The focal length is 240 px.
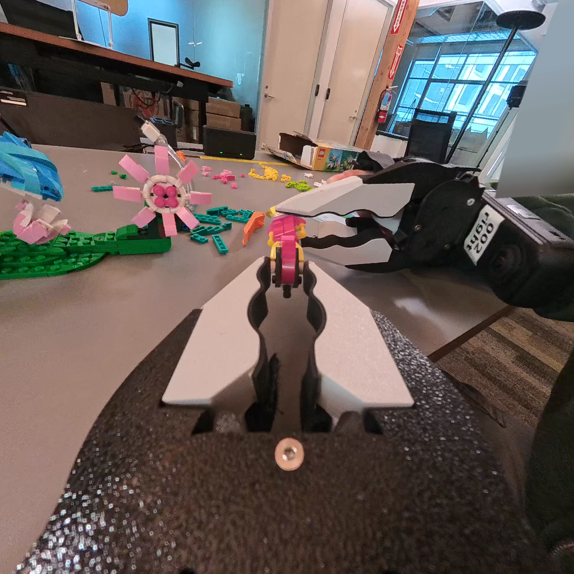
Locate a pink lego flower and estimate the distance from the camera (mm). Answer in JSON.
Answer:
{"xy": [164, 194], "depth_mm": 176}

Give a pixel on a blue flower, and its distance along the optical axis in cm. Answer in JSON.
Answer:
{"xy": [28, 173], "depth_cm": 13.0}

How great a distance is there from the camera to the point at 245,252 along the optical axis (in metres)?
0.244

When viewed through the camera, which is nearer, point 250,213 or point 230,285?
point 230,285

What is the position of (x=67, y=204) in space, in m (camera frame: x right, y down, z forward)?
(-0.234, -0.088, 0.256)

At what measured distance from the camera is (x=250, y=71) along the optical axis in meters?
3.437

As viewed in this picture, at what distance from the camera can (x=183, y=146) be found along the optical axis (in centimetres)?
60.8

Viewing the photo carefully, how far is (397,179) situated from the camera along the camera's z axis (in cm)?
17.1

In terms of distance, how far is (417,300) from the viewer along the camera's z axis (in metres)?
0.231

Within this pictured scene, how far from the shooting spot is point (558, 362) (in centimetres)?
130.1

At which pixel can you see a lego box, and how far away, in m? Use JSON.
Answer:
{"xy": [329, 155], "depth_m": 0.668}

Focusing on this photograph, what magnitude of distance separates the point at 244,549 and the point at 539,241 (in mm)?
188

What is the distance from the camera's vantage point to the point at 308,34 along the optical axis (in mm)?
3501

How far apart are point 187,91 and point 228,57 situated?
259.1 centimetres

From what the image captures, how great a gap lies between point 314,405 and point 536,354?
183.7 centimetres

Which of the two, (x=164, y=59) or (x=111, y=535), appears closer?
(x=111, y=535)

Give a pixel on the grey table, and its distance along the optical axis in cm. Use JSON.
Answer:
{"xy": [93, 326], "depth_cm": 14.3}

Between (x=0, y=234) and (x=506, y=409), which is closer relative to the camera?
(x=0, y=234)

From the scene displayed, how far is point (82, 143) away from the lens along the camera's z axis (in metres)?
0.495

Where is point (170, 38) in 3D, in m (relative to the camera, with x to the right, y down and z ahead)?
(-0.893, -1.909, 1.847)

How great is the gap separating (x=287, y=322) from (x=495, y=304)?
0.761 ft
